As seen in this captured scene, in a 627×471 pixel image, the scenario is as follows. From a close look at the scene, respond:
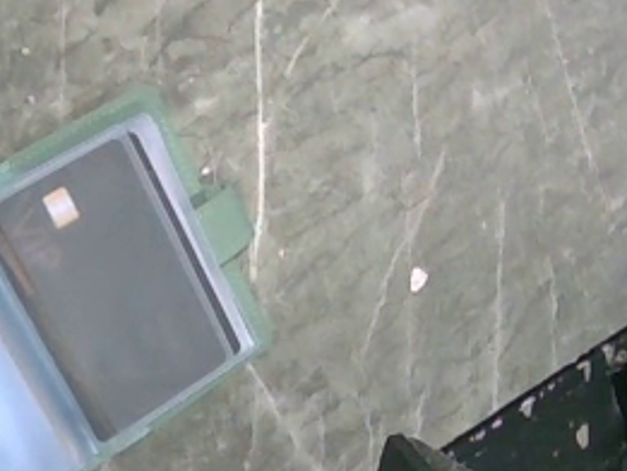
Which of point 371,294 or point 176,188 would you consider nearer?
point 176,188

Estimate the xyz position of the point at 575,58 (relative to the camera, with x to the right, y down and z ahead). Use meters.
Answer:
(0.116, -0.078, 0.456)

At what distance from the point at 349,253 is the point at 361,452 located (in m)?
0.081

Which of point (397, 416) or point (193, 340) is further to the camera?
point (397, 416)

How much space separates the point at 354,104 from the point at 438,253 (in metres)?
0.073

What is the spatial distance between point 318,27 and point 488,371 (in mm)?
166

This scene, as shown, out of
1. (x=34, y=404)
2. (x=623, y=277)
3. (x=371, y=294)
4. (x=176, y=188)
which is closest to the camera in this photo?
(x=34, y=404)

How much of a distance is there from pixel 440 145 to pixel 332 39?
0.221 feet

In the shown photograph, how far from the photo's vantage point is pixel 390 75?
390mm

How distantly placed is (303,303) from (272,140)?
63mm

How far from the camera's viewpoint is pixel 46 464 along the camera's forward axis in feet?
0.950

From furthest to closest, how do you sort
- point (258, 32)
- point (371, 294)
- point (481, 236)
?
point (481, 236) > point (371, 294) > point (258, 32)

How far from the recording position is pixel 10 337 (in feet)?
0.931

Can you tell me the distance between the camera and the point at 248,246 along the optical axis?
0.349 metres

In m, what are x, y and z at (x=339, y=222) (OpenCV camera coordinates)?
(0.009, -0.005, 0.375)

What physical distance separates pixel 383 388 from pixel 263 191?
0.098 m

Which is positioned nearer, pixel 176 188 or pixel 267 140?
pixel 176 188

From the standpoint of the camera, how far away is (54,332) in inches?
11.46

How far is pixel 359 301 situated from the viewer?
0.380 meters

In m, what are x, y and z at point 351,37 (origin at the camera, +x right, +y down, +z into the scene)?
(0.013, -0.075, 0.379)

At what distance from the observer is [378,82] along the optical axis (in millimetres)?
387

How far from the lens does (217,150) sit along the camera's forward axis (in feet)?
1.120

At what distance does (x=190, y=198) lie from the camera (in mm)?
318
